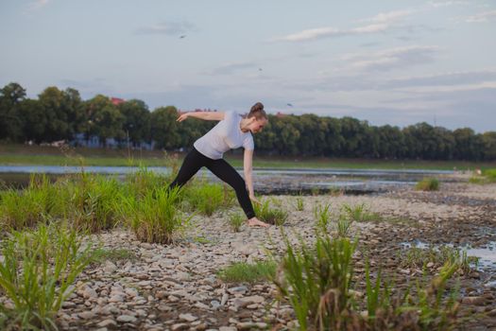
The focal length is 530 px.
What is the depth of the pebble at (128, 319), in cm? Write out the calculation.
Endpoints: (116, 318), (136, 319)
True size ≈ 17.5 cm
Size in pixels = √((136 − 116)² + (319 − 318)²) = 20 px
Distance from the camera = focal length × true size / size in pixels = 530 × 17.5 / 20 = 463.8 cm
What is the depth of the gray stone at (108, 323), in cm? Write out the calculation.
Endpoints: (97, 324), (116, 322)
True size ≈ 16.2 cm
Size in pixels = √((116 − 97)² + (324 − 322)²) = 19 px
Distance from the camera = focal length × true size / size in pixels = 530 × 16.2 / 19 = 451.9 cm
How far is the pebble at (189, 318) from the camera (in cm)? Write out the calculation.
Endpoints: (178, 315), (197, 318)
True size ≈ 16.6 cm
Size in pixels = √((197 − 178)² + (318 − 315)²) = 19 px
Distance from the camera = focal length × true size / size in pixels = 530 × 16.6 / 19 = 463.1 cm
